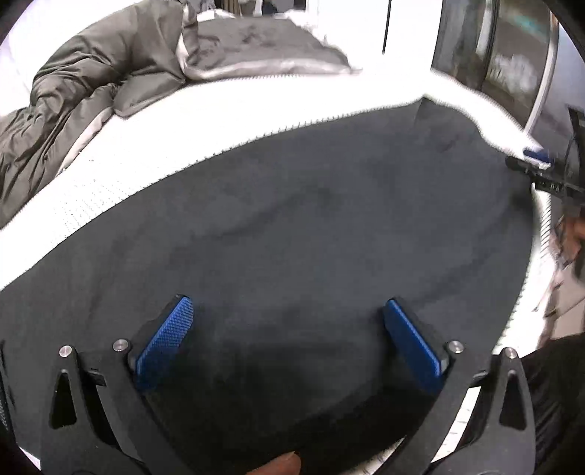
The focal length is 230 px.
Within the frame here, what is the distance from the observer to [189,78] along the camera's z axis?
488mm

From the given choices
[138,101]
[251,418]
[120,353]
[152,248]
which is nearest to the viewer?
[120,353]

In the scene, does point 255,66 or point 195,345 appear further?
point 255,66

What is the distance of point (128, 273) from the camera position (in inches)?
5.66

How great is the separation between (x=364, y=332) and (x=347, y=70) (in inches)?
26.20

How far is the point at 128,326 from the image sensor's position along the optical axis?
116mm

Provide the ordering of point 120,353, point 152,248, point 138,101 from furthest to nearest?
1. point 138,101
2. point 152,248
3. point 120,353

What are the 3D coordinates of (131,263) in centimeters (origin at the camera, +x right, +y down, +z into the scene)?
(-12.6, 2.1, 14.8)

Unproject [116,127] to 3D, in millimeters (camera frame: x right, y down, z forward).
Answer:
(-423, -265, 383)

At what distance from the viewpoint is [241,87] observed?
17.94 inches

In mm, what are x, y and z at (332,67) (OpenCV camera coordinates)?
(113, -467, 498)

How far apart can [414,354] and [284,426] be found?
0.216ft

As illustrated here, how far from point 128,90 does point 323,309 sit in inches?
27.42

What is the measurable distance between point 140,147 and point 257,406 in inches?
16.19

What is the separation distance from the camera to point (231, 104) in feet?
1.287

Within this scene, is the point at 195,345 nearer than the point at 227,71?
Yes

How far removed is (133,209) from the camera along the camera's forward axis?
0.184m

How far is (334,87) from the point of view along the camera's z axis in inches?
17.75

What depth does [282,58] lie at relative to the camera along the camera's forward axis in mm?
495

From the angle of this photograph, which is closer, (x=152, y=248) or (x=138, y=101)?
(x=152, y=248)

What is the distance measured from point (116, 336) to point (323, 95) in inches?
20.17

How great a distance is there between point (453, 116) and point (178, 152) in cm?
45.3

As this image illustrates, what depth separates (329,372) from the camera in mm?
95
